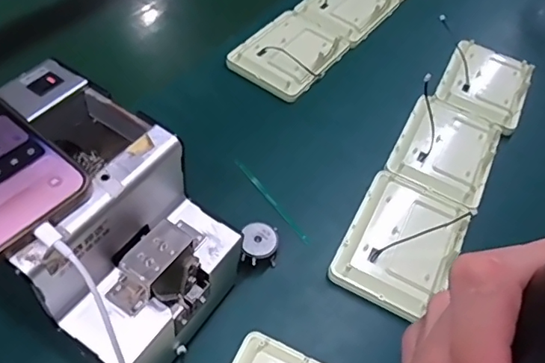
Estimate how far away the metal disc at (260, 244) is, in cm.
44.2
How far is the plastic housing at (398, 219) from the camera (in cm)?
46.9
